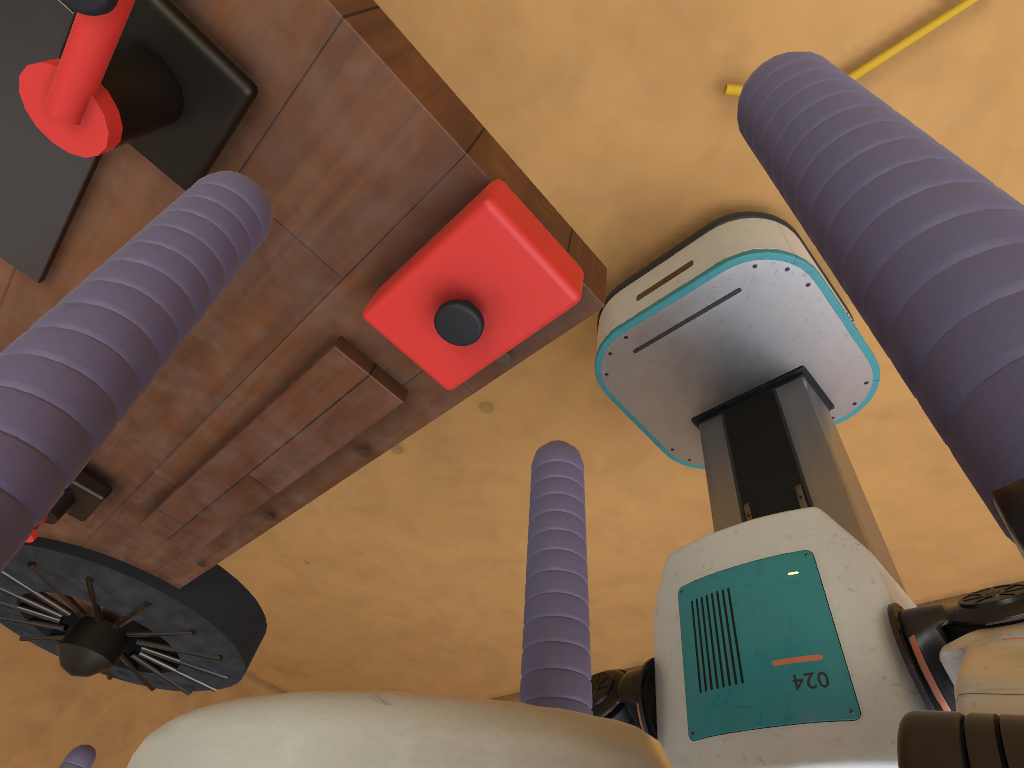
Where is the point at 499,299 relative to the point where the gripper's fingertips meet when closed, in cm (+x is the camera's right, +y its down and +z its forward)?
(-1.2, -4.8, 34.2)

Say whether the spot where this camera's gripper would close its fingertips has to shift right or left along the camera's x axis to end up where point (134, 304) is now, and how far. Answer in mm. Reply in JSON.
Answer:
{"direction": "left", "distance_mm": 61}

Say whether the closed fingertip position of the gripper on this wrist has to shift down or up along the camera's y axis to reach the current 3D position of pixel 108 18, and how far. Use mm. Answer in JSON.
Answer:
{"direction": "up", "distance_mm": 191}

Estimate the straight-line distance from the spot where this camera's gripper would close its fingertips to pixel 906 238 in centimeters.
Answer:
9.3

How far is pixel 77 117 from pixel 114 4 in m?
0.111

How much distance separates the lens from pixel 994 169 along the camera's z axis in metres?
1.083

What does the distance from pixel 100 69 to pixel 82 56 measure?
1.2cm

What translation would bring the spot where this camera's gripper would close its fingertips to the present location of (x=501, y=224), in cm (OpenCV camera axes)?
(-1.0, -10.1, 29.8)

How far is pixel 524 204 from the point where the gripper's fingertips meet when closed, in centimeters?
38.8

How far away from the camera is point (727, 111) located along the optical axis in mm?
1094

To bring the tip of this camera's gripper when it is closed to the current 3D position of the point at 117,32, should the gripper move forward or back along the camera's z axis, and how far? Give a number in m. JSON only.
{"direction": "forward", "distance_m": 0.196}

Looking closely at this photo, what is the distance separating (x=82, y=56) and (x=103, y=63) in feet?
0.036

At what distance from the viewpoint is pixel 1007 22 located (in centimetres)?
94.1

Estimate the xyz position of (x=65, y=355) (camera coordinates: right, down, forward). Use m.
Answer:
(-0.062, -0.004, 0.075)

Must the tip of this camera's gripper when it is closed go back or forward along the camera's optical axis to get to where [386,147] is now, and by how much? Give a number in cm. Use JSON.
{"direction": "forward", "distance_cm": 32.9}

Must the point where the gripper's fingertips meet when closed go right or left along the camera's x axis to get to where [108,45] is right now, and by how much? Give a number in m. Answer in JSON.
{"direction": "left", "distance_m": 0.252}

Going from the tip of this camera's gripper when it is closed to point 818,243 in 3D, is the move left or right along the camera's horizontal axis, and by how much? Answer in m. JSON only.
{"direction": "right", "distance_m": 0.038}

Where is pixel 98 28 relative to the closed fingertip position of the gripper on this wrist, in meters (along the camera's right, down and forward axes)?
(-0.250, -0.187, 0.189)

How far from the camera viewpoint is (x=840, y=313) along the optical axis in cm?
105.1

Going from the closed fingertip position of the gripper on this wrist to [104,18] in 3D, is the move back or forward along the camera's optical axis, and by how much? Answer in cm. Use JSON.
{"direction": "forward", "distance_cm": 18.5}
